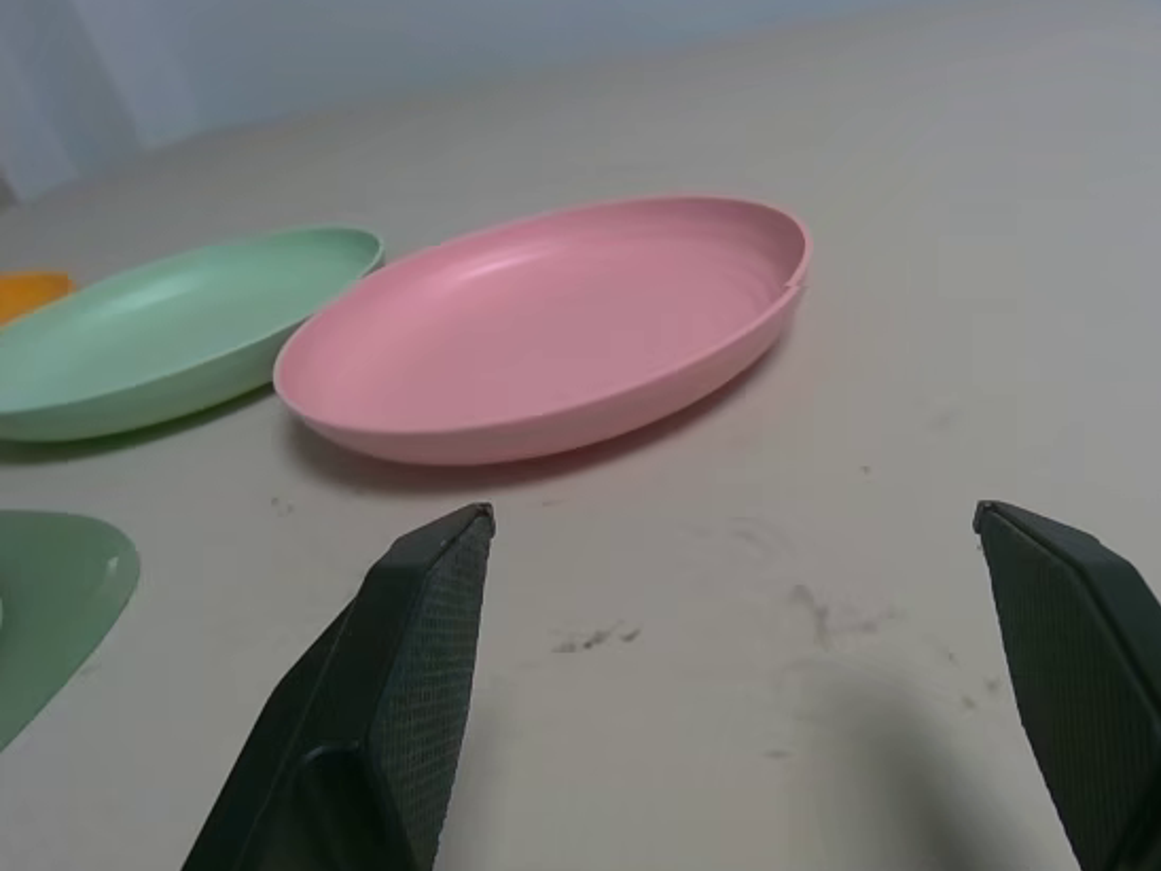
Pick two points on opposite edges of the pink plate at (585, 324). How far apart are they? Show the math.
Real size ≈ 18.1 cm
Opposite edges: (284, 400), (804, 270)
Size in the image = √((804 − 284)² + (400 − 270)²) = 536 px
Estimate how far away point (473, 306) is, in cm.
35.2
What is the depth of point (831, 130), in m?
0.505
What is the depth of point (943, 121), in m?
0.478
